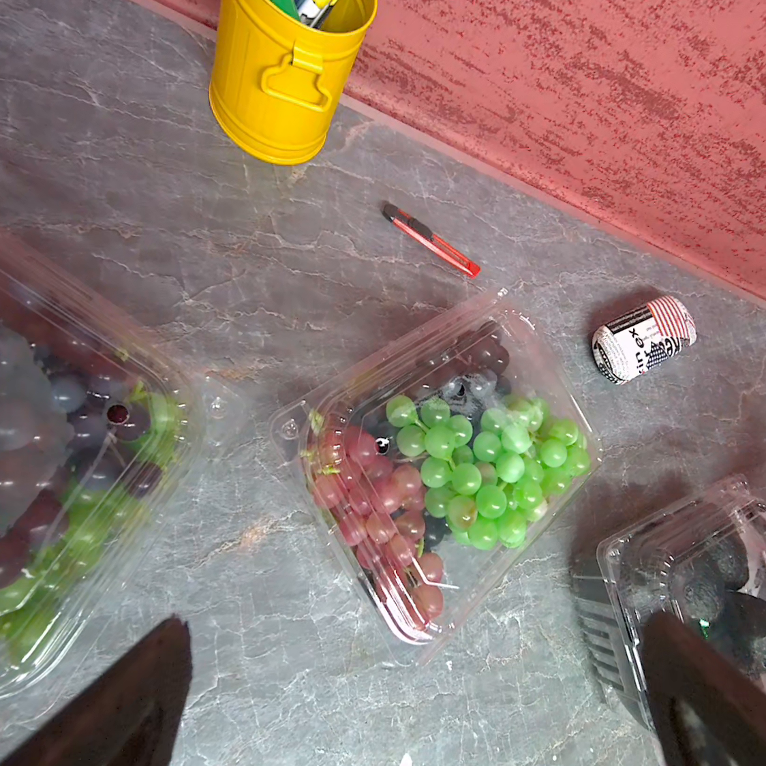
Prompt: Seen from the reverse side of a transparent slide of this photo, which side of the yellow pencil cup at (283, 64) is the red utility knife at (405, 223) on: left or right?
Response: left

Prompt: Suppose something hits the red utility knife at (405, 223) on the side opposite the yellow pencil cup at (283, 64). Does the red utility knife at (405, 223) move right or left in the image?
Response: left

